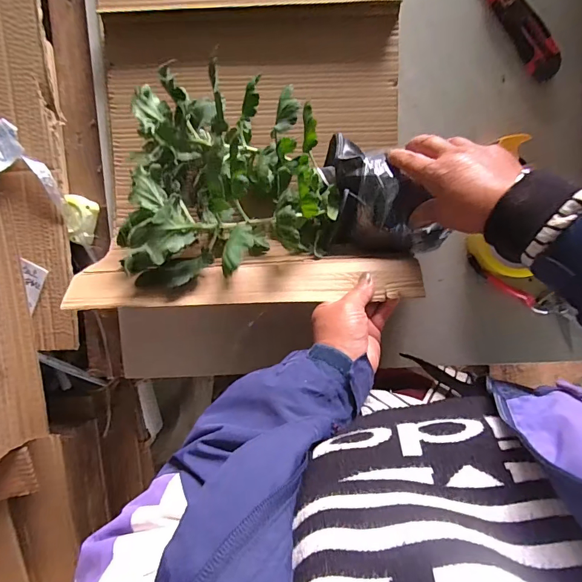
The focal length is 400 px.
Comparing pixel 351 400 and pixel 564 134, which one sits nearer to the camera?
pixel 351 400

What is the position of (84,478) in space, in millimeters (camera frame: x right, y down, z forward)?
(-375, 340, 732)

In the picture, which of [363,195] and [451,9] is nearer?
[363,195]

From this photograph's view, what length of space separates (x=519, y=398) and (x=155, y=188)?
0.390m

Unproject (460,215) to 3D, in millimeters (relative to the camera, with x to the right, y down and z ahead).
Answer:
(161, -72, 385)

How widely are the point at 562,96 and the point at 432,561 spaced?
24.61 inches

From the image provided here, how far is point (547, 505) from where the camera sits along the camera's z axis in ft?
0.616

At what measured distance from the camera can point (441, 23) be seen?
0.533m

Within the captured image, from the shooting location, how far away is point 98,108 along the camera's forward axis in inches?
22.23

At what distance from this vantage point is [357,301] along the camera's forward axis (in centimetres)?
40.6

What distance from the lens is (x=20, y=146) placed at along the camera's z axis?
1.726 feet

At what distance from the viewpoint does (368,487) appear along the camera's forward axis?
207 mm

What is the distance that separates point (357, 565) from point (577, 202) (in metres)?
0.295

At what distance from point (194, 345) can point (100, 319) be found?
20.0cm

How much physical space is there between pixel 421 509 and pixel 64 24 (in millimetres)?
714

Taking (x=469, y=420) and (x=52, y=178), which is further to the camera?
(x=52, y=178)

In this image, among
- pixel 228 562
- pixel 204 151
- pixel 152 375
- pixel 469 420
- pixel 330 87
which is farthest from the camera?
pixel 152 375

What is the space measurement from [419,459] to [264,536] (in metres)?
0.103

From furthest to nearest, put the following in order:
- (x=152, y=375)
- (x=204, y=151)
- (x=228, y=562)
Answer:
(x=152, y=375), (x=204, y=151), (x=228, y=562)

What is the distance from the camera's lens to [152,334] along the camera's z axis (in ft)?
2.194

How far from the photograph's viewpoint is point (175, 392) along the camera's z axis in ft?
3.426

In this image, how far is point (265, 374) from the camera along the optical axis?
38.0 centimetres

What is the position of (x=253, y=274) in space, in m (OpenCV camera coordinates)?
(-0.042, -0.018, 0.447)
